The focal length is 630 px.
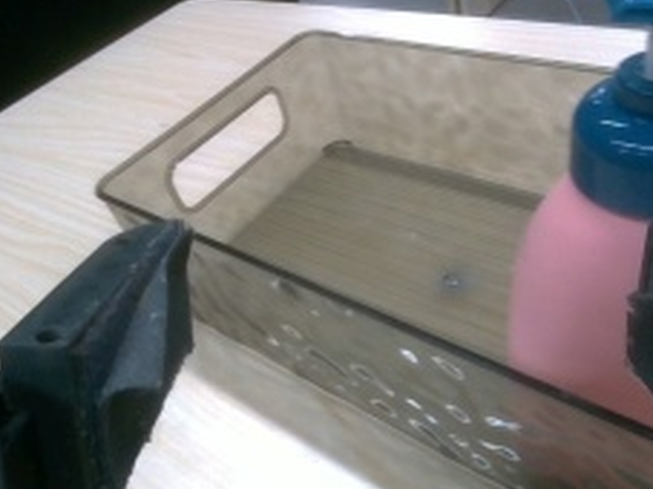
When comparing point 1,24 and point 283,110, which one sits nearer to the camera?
point 283,110

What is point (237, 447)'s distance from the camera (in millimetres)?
257

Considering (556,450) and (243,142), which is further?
(243,142)

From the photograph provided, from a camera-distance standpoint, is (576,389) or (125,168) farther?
(125,168)

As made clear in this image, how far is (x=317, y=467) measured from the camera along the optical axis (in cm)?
24.3

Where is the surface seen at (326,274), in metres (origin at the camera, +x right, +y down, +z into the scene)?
(0.000, 0.015, 0.313)

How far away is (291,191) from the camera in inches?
14.50

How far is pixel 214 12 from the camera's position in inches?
24.34

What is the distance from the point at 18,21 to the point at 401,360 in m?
1.04

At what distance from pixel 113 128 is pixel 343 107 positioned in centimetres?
20.7

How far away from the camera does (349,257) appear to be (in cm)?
31.9

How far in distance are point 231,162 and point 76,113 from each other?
189 mm

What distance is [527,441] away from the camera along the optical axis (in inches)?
7.14

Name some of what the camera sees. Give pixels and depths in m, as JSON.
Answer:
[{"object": "pink pump bottle", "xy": [591, 286], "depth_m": 0.146}]

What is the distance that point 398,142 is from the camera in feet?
1.19

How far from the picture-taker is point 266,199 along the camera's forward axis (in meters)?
0.36

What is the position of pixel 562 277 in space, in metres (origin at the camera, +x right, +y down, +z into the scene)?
(0.058, 0.008, 0.152)

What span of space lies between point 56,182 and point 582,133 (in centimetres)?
39.3
